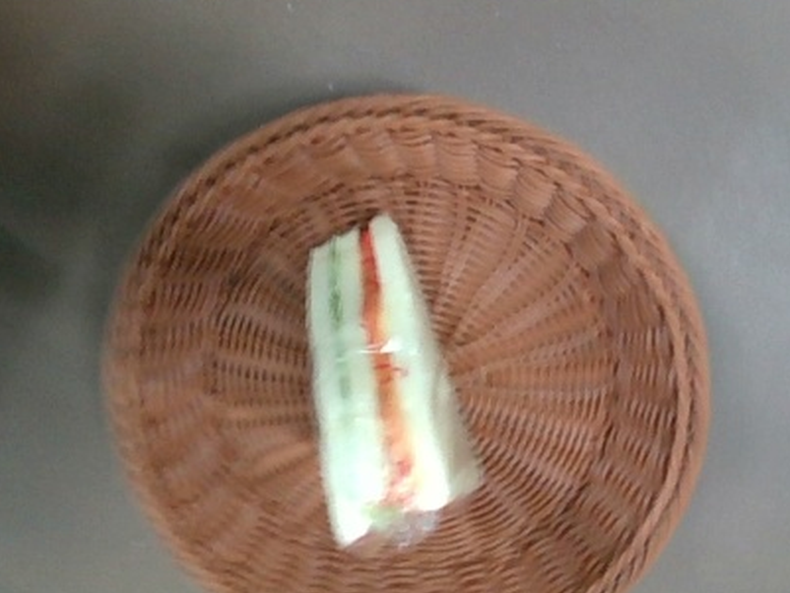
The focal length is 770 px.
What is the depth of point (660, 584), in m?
0.445
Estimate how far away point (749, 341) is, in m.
0.409
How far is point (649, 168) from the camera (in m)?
0.391
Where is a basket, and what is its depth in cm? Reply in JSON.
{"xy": [562, 306], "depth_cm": 39.5}
